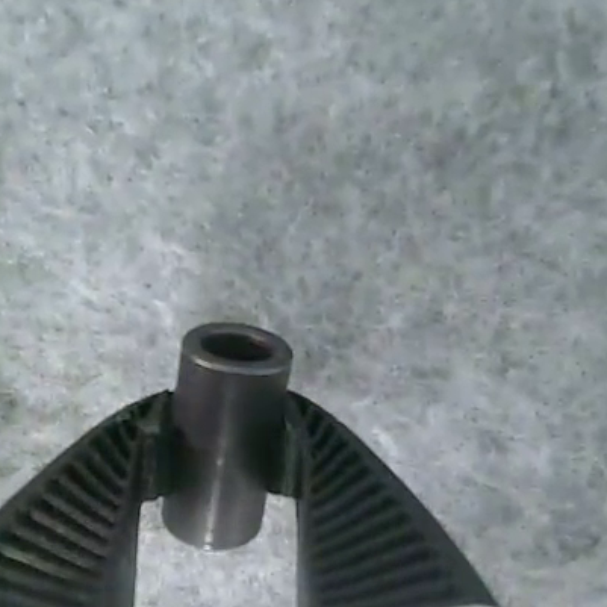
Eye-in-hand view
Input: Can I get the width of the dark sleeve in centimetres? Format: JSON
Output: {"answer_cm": 1.8}
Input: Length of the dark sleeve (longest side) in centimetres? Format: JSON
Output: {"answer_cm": 4.0}
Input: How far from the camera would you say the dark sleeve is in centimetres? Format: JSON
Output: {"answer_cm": 11.4}
